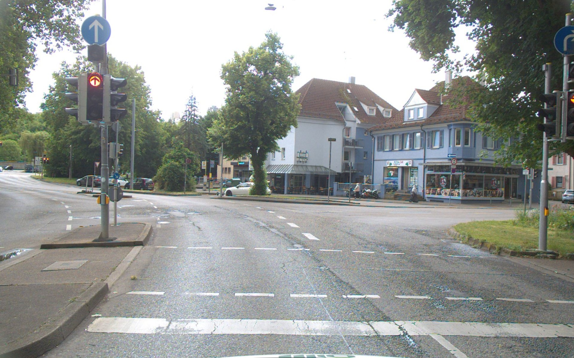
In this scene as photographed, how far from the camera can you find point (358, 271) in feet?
26.5

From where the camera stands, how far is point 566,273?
27.9 ft

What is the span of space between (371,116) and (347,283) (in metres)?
56.7

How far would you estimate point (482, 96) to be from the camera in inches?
568

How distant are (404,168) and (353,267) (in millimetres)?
43851

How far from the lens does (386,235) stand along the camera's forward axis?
1381 centimetres

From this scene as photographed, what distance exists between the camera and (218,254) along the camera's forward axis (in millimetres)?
9464

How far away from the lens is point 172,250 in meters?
9.77

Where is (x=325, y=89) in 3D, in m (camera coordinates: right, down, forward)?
(4.39, -10.92, 63.27)

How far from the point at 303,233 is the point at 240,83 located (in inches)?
1004

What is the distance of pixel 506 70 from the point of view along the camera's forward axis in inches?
668

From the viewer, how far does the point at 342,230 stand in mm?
14808

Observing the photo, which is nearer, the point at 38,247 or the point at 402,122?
the point at 38,247

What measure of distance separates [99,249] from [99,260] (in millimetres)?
1349

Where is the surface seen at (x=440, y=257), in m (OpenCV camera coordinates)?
(3.06, 1.61, 9.91)

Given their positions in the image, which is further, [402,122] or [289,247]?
[402,122]

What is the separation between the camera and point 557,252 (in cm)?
1063

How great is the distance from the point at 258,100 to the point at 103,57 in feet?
78.3

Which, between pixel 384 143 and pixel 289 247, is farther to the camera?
pixel 384 143

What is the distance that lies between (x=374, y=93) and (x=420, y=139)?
2000 centimetres

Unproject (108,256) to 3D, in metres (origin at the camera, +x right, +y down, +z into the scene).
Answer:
(-3.35, 1.41, 8.86)

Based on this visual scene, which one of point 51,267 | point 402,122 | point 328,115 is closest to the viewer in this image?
point 51,267

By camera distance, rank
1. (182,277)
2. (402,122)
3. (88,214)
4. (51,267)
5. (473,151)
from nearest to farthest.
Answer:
(182,277) → (51,267) → (88,214) → (473,151) → (402,122)
